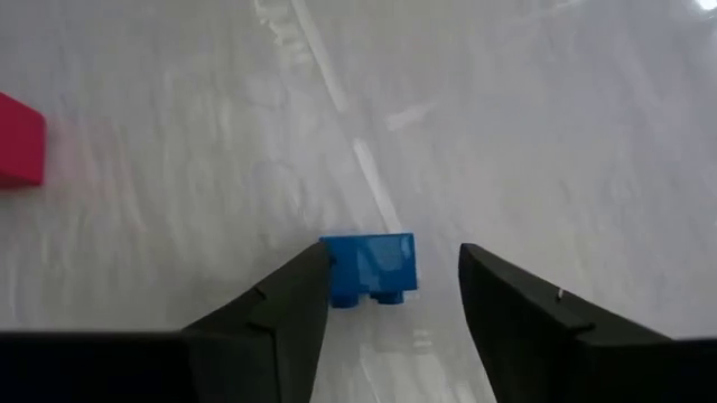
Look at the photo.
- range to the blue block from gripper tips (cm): 1.3
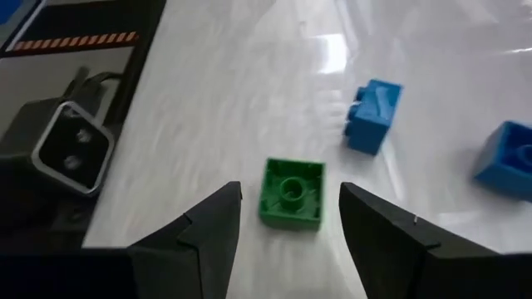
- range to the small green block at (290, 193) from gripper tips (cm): 3.6
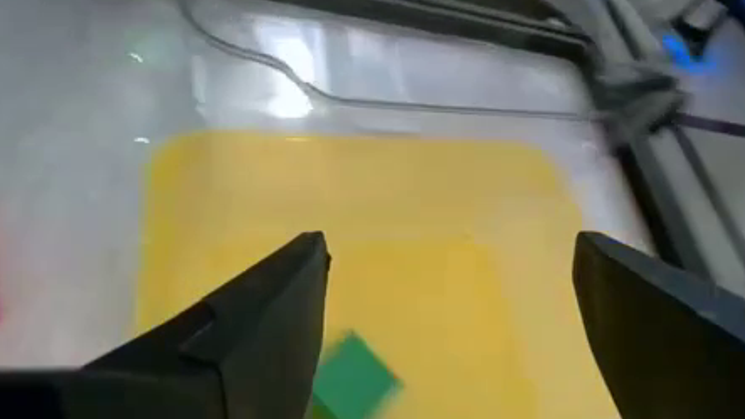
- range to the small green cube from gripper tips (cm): 12.4
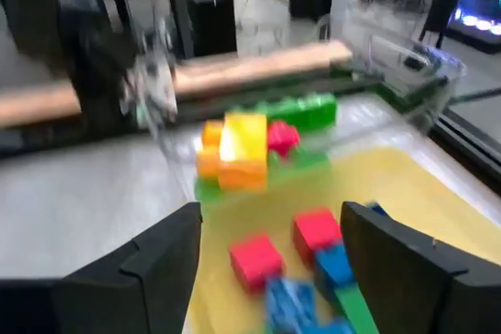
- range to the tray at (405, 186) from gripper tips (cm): 23.9
